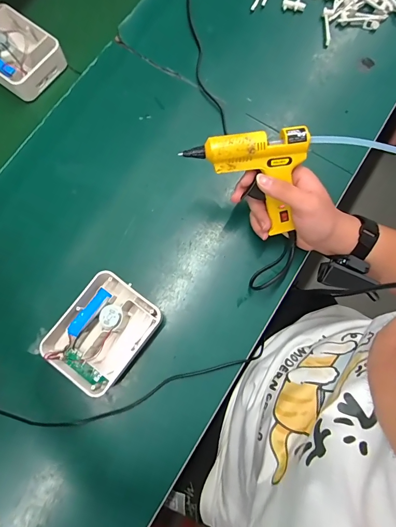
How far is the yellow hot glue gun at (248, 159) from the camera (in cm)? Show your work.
Edge pixels: (178, 154), (307, 154)
Physical size ≈ 15.4 cm
Apparent size = 307 - 178 = 129 px
Focal length ≈ 330 px
Depth = focal length × physical size / apparent size = 330 × 15.4 / 129 = 39.4 cm
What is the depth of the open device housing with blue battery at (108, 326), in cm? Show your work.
Edge pixels: (137, 292), (66, 377)
Physical size ≈ 14.1 cm
Apparent size = √((137 - 66)² + (377 - 292)²) = 111 px
Depth = focal length × physical size / apparent size = 330 × 14.1 / 111 = 41.9 cm
